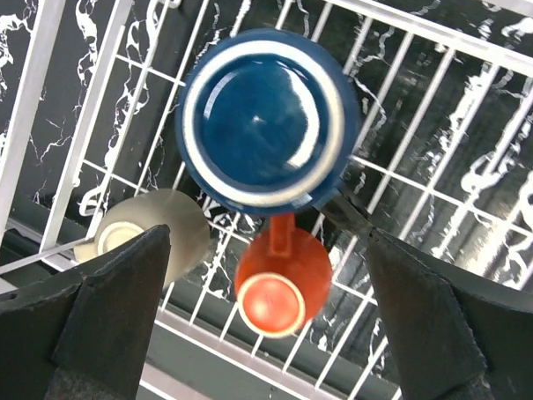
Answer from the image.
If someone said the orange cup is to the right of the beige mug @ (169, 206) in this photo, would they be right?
yes
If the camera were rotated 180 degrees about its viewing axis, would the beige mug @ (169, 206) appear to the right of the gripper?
yes
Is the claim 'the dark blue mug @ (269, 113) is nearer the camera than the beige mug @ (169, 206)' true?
yes
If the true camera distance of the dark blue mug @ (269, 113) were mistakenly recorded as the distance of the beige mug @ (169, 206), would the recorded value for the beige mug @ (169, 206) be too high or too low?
too low
